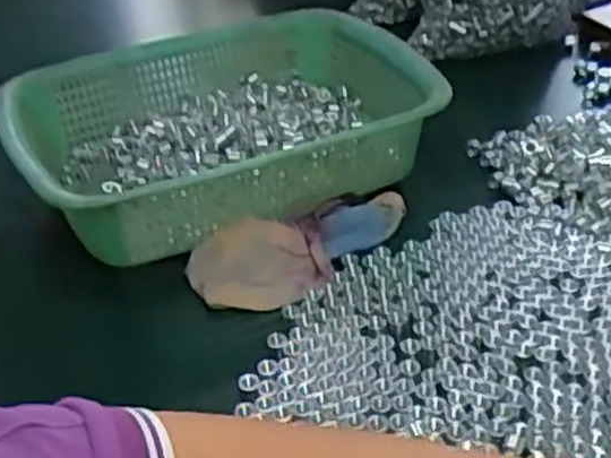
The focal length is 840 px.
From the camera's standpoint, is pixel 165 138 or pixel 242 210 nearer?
pixel 242 210

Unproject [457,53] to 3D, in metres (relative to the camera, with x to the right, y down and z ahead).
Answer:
(0.148, -0.170, 0.814)

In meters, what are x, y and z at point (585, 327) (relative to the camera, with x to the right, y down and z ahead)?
(0.171, 0.060, 0.504)

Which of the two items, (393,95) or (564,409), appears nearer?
(564,409)

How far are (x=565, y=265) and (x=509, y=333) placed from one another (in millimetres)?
76

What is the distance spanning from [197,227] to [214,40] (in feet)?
0.739

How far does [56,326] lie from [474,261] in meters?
0.343

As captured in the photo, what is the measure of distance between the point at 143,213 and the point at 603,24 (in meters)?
0.491

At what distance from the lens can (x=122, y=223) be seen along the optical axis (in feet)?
1.816

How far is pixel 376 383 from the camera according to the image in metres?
0.481

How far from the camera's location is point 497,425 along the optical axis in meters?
0.447

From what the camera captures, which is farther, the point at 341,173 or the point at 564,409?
the point at 341,173

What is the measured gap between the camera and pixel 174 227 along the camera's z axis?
582 mm

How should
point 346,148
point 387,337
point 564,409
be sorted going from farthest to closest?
1. point 346,148
2. point 387,337
3. point 564,409

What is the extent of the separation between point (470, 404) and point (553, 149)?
263 millimetres

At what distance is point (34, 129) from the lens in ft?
2.396

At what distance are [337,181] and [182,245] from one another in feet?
0.389

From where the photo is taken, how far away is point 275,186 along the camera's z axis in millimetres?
587

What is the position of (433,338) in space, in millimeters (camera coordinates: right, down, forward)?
(78, 67, 507)

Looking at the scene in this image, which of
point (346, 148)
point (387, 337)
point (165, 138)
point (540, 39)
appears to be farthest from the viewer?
point (540, 39)

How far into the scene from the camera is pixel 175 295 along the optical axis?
605 mm

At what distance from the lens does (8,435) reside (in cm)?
27.9

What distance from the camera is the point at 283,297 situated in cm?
55.9
